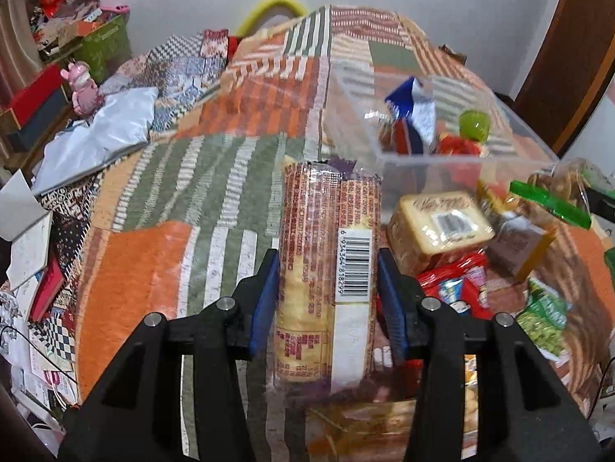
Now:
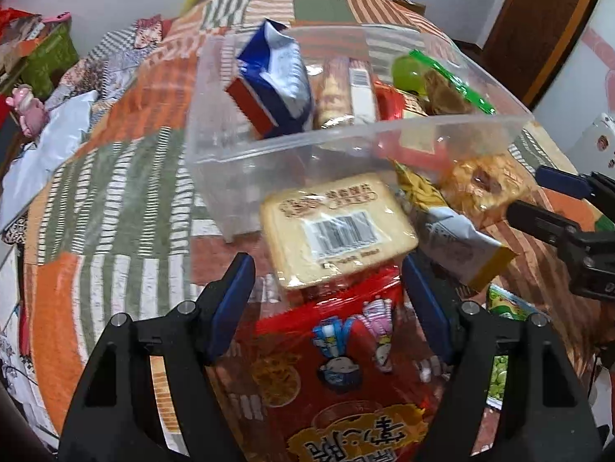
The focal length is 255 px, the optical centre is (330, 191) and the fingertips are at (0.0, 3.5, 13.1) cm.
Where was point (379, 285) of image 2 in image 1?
[476, 258]
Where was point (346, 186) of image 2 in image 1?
[450, 196]
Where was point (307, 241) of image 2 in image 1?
[435, 225]
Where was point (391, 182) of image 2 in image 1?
[473, 198]
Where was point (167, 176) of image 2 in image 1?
[286, 174]
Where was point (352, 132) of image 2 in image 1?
[455, 160]
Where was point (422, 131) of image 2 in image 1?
[494, 166]
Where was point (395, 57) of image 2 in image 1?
[461, 110]
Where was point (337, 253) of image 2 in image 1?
[453, 234]
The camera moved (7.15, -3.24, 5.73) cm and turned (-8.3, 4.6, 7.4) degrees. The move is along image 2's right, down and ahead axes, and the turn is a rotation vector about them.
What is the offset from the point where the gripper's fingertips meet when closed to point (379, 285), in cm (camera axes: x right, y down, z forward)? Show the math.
Match in image 1: (476, 258)
Lens distortion: large, but it has little effect on this depth
Without the rotation = (476, 258) rotated by (8.3, -4.6, -7.4) degrees = (452, 201)
Parallax in y = 201 - 285 = -84 px
Pixels from centre = 201 - 191 = 10 px
Depth = (focal length · move down - pixels from centre · move ahead) / parallax = (255 · (-3.24) - 10 · 5.73) / (-84) = (-826.2 - 57.3) / (-84) = -883.5 / (-84) = 10.5 cm
Right of the camera ≈ 2.2 cm
Down from the camera ≈ 4.1 cm
From the fingertips = (right, down, depth) - fingertips = (2.2, 4.1, 10.5) - (0.0, 3.5, 13.1) = (2.2, 0.6, -2.6) cm
Is that point where the fingertips would close? maybe
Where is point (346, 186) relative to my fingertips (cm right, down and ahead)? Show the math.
Match in image 1: (450, 196)
Lens distortion: too large to triangulate
Depth ≈ 13.9 cm
Right of the camera = (x - centre x) · depth / focal length = (346 - 330) · 13.9 / 255 = 0.9 cm
Down from the camera = (y - centre y) · depth / focal length = (186 - 191) · 13.9 / 255 = -0.3 cm
From the fingertips = (right, down, depth) - fingertips = (0.9, -0.3, 13.9) - (0.0, 3.5, 13.1) = (0.9, -3.8, 0.8) cm
Is that point where the fingertips would close? no
